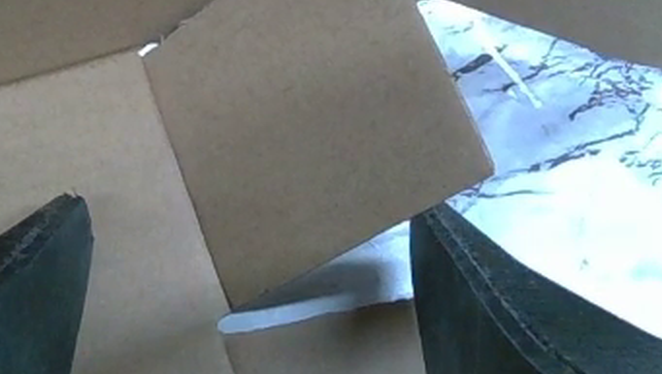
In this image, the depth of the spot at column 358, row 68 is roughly 14.3 centimetres.
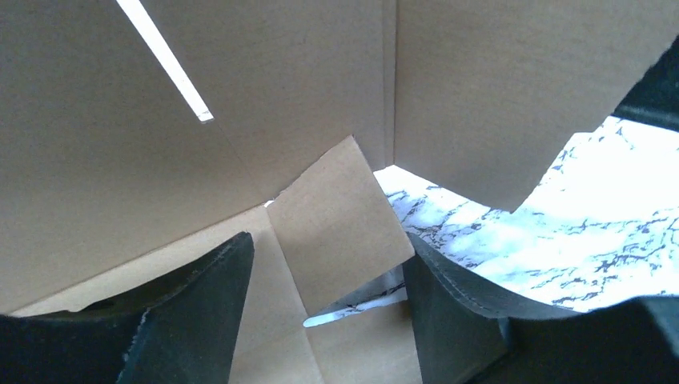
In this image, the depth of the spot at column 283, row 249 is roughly 15.9 centimetres.
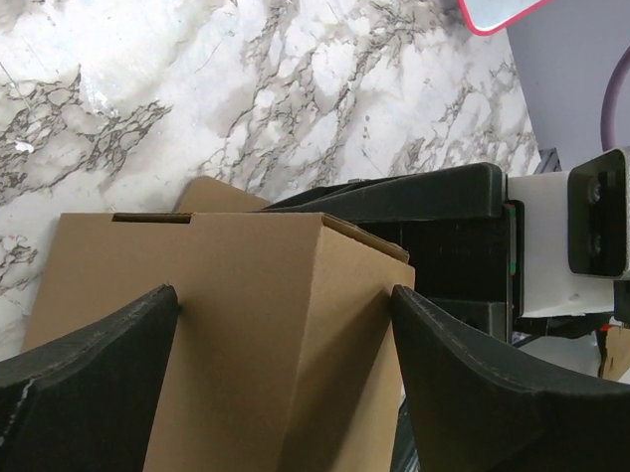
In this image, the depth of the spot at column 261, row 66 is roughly 33.9 centimetres.
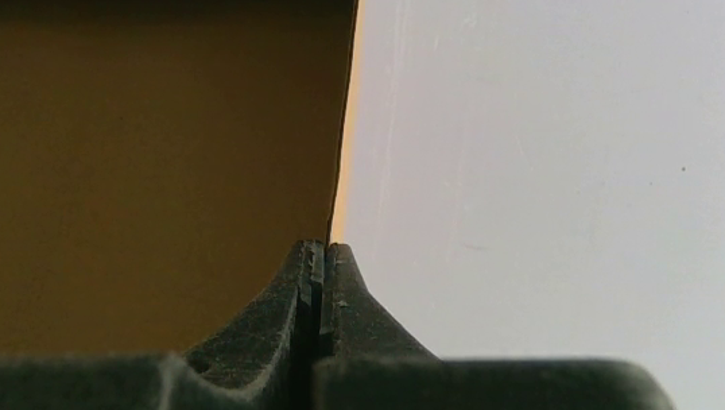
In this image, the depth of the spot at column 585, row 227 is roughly 51.0 centimetres.
